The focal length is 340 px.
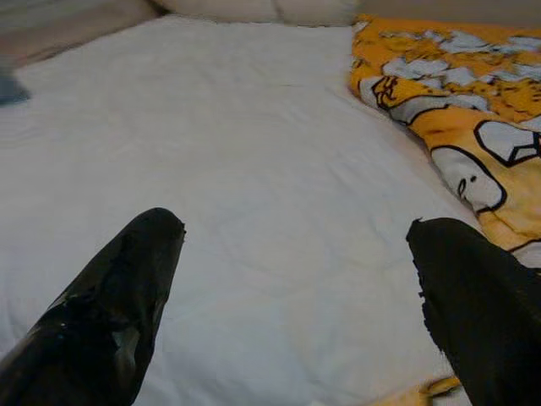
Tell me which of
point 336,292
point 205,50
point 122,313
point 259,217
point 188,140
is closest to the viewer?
point 122,313

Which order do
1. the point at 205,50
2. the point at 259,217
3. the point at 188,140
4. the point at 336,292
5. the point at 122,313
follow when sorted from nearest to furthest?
the point at 122,313, the point at 336,292, the point at 259,217, the point at 188,140, the point at 205,50

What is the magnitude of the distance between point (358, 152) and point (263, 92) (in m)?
0.270

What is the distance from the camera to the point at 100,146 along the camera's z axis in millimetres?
519

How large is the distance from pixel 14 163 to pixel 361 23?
98.2cm

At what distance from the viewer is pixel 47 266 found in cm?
34.1

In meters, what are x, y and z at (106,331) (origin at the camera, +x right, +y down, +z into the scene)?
(-0.029, 0.023, 0.061)

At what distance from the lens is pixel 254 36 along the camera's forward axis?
98.4cm

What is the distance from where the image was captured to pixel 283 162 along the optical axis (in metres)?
0.476

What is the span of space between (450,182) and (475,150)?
47 mm

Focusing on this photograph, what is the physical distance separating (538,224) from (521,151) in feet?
0.329

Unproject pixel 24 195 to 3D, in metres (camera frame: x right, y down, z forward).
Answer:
(-0.301, -0.007, 0.426)

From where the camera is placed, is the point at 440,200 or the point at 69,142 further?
the point at 69,142

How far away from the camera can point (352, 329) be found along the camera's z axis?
287 millimetres

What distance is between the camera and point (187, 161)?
483 mm

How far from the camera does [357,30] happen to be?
984mm

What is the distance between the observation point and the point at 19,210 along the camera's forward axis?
0.403 meters

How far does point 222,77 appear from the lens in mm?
747

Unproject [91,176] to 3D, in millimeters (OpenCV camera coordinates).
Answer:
(-236, -33, 459)

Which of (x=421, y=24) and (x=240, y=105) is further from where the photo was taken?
(x=421, y=24)

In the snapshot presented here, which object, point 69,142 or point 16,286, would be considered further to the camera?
point 69,142

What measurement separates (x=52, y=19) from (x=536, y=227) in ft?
3.677

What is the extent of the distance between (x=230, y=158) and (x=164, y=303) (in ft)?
1.337
